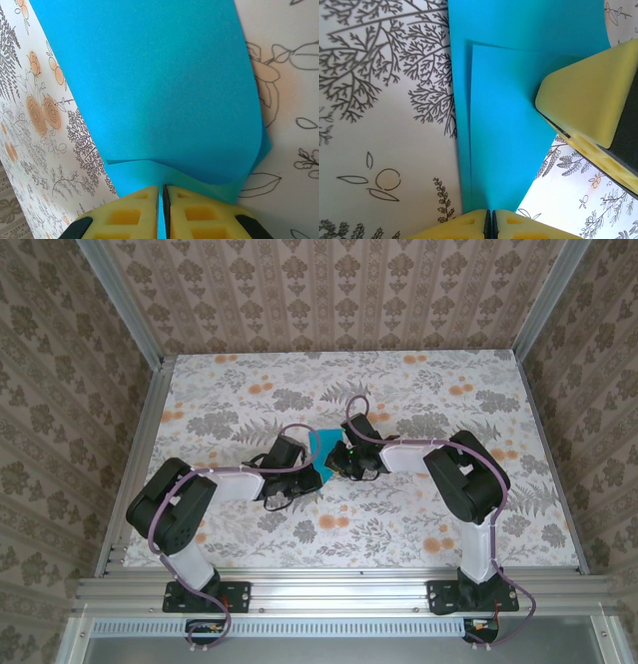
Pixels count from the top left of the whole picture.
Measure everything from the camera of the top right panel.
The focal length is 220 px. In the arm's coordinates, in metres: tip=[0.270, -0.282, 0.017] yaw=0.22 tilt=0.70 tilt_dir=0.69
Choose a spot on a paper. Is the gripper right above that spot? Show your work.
Paper: pixel (513, 114)
Going straight down, the gripper lands at: (487, 216)
Offset right in the image ≈ 0.013 m
Offset up in the image ≈ 0.043 m
Image right, in the arm's axes = (cos(yaw), sin(yaw)) = (cos(0.22), sin(0.22)) = (0.976, 0.218)
Image up, in the arm's axes = (-sin(yaw), cos(yaw)) = (-0.218, 0.976)
Move = offset right * image right + offset up * image up = 0.013 * (0.976, 0.218) + 0.043 * (-0.218, 0.976) = (0.003, 0.045) m
Goal = tip + move = (0.270, -0.282) + (0.003, 0.045) = (0.273, -0.237) m
Distance to move = sqrt(0.003^2 + 0.045^2) = 0.045 m
Lined up (within 0.02 m)? 0.045 >= 0.02, so no
